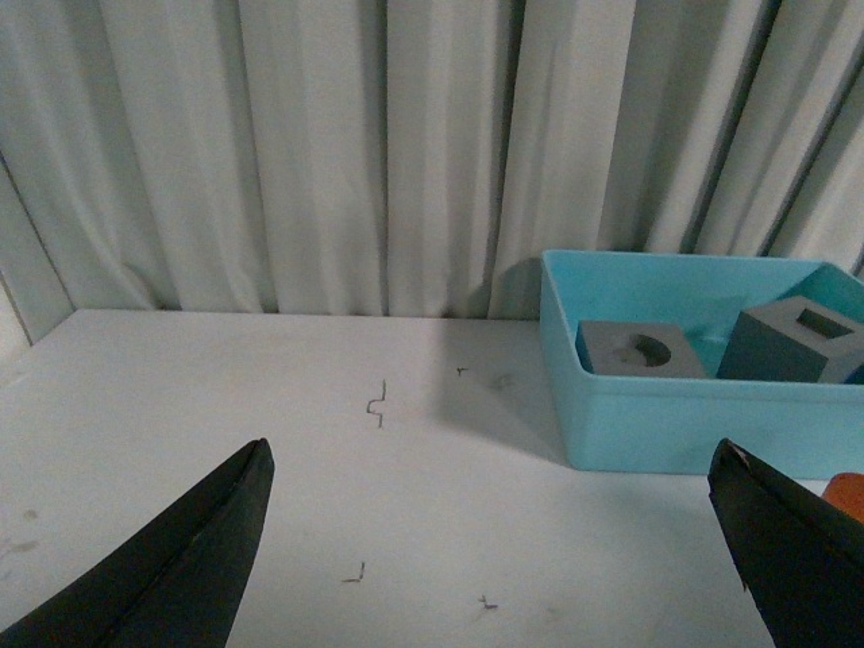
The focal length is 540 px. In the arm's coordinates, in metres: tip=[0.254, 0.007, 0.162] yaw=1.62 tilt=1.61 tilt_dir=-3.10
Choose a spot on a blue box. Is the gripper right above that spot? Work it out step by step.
Blue box: pixel (628, 424)
Spot straight below the gripper: below the picture
Gap right in the picture: about 0.153 m
Gap up in the picture: about 0.254 m
Picture right, in the arm's axes = (cos(yaw), sin(yaw)) = (cos(1.62), sin(1.62)) = (-0.049, 0.999)
Picture up, in the arm's axes = (-sin(yaw), cos(yaw)) = (-0.999, -0.049)
Move = gap right * picture right + gap up * picture up = 0.153 * (-0.049, 0.999) + 0.254 * (-0.999, -0.049) = (-0.261, 0.140) m
Goal = tip + move = (0.254, 0.007) + (-0.261, 0.140) = (-0.007, 0.147) m
Distance to move = sqrt((-0.261)^2 + 0.140^2) = 0.296 m
Lined up (within 0.02 m)? 0.296 >= 0.02, so no
